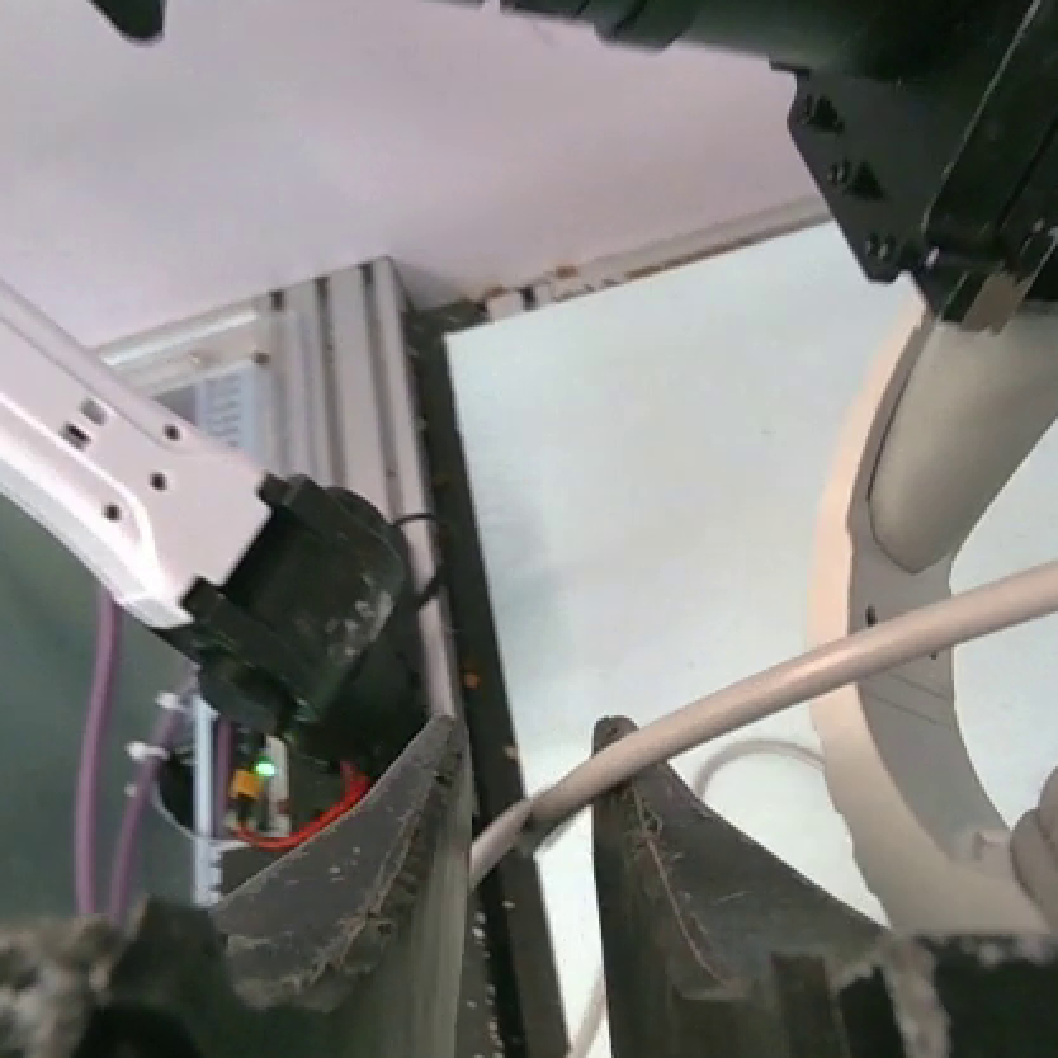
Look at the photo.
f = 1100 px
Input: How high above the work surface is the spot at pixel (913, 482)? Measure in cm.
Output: 28.5cm.
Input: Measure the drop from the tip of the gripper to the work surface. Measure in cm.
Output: 30.6cm.
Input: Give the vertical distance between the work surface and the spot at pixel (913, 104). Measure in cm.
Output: 34.3cm.
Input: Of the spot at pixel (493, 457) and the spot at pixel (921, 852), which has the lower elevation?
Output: The spot at pixel (493, 457).
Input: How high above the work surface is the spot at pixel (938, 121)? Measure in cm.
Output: 34.4cm.
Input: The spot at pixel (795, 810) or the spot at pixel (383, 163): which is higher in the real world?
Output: The spot at pixel (383, 163).
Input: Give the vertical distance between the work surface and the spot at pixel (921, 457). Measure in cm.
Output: 28.8cm.
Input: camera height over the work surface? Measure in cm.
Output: 44.0cm.
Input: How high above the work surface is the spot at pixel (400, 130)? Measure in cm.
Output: 7.9cm.
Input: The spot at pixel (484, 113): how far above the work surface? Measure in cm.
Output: 7.3cm.
